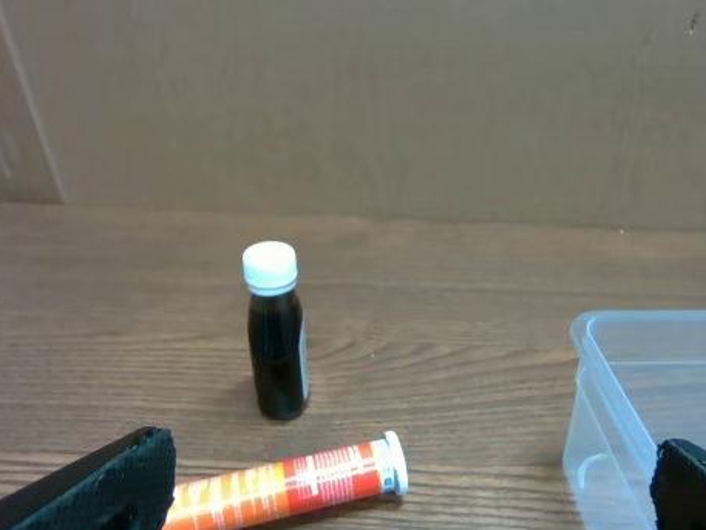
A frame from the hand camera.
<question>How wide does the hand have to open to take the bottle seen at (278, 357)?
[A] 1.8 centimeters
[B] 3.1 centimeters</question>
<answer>[B] 3.1 centimeters</answer>
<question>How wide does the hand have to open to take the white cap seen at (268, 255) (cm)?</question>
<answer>2.9 centimeters</answer>
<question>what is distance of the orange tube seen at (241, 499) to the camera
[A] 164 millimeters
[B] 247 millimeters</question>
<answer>[B] 247 millimeters</answer>
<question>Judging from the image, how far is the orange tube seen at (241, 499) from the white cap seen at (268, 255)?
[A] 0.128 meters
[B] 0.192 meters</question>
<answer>[A] 0.128 meters</answer>
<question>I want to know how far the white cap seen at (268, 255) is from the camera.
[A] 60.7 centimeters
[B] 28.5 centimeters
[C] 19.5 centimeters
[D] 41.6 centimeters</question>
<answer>[B] 28.5 centimeters</answer>
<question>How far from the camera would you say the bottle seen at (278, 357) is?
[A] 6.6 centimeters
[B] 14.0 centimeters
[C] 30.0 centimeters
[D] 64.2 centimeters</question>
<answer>[C] 30.0 centimeters</answer>
